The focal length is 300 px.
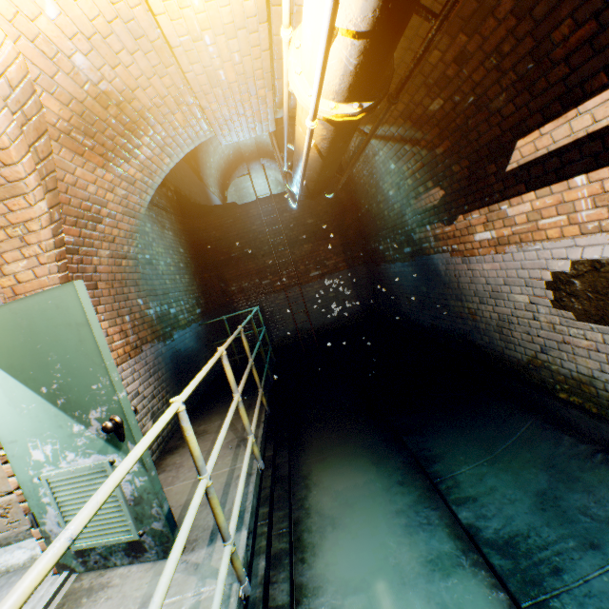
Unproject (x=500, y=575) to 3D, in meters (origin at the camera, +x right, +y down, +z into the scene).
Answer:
(1.49, 2.05, 2.30)

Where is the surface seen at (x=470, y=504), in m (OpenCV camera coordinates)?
(1.60, 1.92, 2.93)

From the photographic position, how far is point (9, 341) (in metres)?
2.12

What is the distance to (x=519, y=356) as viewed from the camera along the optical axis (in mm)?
3600

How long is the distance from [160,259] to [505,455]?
611 cm

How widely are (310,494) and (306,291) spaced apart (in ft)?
19.4

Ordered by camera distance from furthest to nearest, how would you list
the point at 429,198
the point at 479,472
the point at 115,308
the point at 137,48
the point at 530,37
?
the point at 429,198 > the point at 115,308 > the point at 479,472 > the point at 137,48 > the point at 530,37

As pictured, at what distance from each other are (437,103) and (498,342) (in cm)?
288

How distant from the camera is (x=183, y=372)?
5.36m

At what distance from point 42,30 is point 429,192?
406 centimetres

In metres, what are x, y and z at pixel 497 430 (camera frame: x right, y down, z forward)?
(2.25, 1.48, 3.56)

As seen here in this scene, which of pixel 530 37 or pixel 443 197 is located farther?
pixel 443 197

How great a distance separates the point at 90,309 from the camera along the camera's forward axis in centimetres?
206

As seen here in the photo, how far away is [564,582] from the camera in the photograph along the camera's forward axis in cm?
212

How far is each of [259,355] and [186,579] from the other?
23.2ft

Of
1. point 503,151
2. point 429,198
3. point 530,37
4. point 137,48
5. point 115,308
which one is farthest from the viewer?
point 429,198

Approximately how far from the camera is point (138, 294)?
14.6ft

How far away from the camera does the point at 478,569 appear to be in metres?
2.49

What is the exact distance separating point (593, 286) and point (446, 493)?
2.36 m

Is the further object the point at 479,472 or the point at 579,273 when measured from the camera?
the point at 479,472

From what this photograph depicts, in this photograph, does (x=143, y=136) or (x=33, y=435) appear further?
(x=143, y=136)

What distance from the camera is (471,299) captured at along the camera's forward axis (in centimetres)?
420

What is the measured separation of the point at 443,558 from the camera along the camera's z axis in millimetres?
2658
